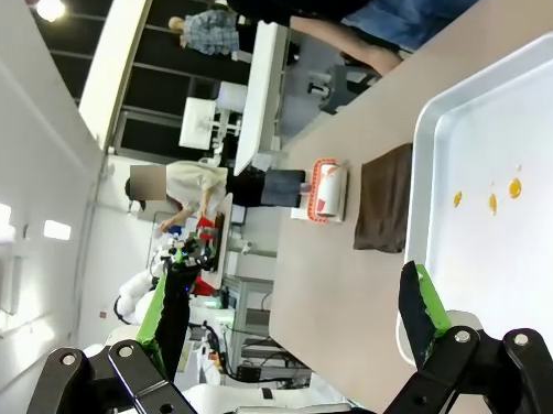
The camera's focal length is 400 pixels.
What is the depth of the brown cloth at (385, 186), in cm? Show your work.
True size: about 16.5 cm
Endpoints: (378, 250), (389, 152)
Size in pixels = sqrt((389 - 378)^2 + (250 - 152)^2) = 99 px
Distance from the camera = focal length * true size / size in pixels = 400 * 16.5 / 99 = 66.7 cm
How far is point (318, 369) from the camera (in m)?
0.769
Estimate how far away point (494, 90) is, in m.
0.438
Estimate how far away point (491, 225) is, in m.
0.407
